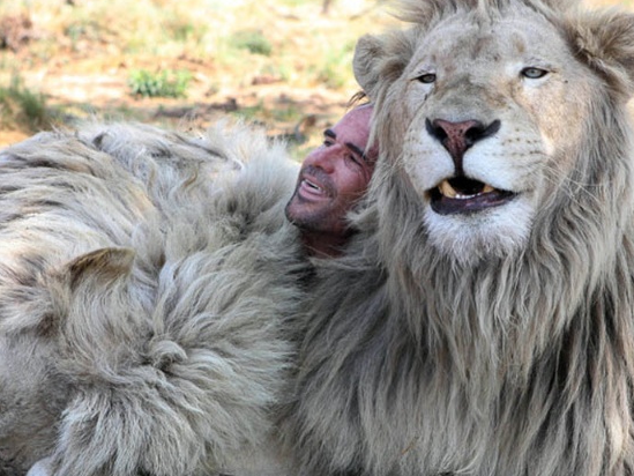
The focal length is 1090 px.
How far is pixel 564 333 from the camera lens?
12.3 ft

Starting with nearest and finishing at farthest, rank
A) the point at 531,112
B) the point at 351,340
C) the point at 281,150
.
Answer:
the point at 531,112, the point at 351,340, the point at 281,150

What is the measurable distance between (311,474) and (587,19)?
6.28ft

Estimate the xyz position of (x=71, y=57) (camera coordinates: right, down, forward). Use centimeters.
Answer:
(-254, -187, 1127)

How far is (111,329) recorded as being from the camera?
3926 mm

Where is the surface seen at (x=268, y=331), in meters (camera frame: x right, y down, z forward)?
(-0.19, 0.35, 4.18)

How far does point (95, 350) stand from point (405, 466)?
1.17 m

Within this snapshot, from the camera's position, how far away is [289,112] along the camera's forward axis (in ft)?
30.8

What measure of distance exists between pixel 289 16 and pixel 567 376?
10.7 m

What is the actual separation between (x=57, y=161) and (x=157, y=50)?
6633mm

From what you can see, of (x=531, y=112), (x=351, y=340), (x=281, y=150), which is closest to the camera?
(x=531, y=112)

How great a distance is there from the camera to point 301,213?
4.35 metres

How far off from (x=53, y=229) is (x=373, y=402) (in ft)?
4.72

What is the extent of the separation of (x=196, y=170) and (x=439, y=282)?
61.8 inches

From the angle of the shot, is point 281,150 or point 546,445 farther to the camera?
point 281,150

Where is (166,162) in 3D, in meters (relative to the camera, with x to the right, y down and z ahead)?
(-0.68, -0.34, 4.98)

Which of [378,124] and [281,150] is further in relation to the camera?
[281,150]

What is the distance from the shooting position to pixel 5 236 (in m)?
4.34

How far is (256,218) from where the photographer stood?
459cm

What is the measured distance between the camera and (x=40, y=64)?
36.0ft

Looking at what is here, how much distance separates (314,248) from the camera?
4520 mm

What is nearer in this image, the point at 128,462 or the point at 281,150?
the point at 128,462

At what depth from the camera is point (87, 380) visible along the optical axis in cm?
387
